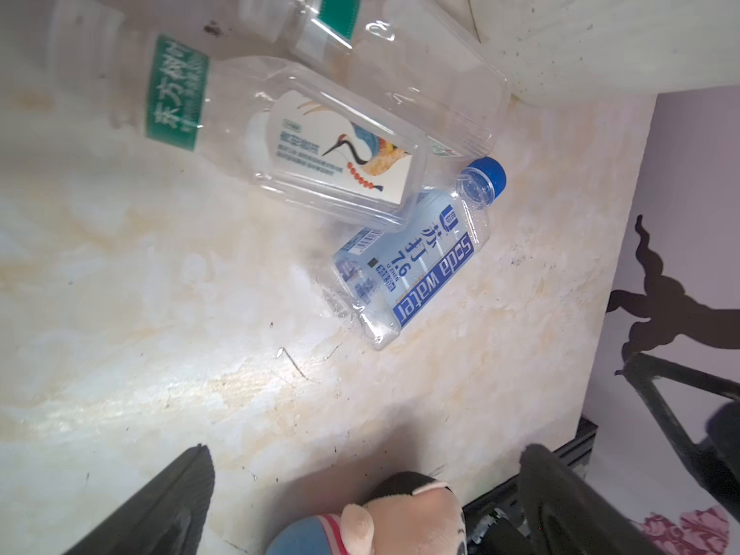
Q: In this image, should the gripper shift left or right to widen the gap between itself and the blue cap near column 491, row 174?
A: left
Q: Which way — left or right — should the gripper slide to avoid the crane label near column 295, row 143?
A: right
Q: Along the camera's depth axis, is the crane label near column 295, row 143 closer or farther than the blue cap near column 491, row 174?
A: closer
